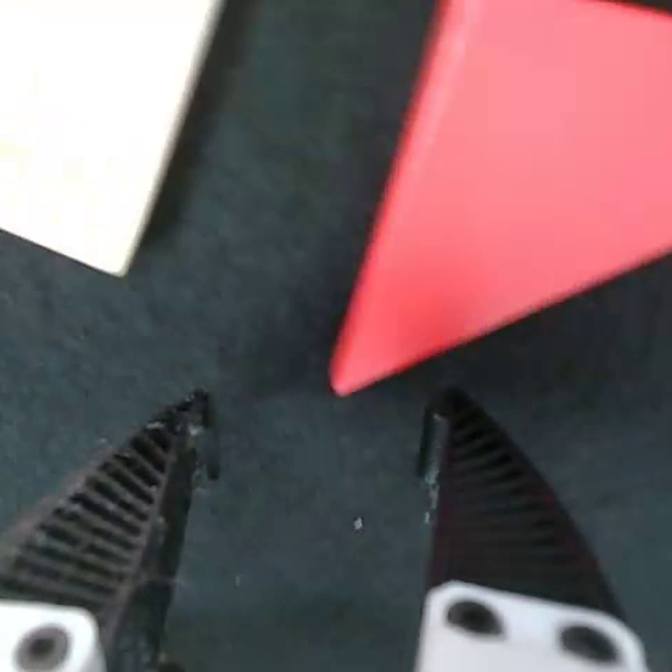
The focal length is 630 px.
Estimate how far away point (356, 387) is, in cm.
12.8
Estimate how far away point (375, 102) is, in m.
0.098
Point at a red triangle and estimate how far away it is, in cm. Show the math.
Pixel: (553, 154)
Endpoints: (393, 168), (665, 252)
Span in the image = √((665 - 393)² + (252 - 168)²) = 285 px
Actual span ≈ 4.6 cm
Depth = focal length × actual span / span in the image = 630 × 4.6 / 285 = 10.2 cm
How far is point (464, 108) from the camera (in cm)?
9.6
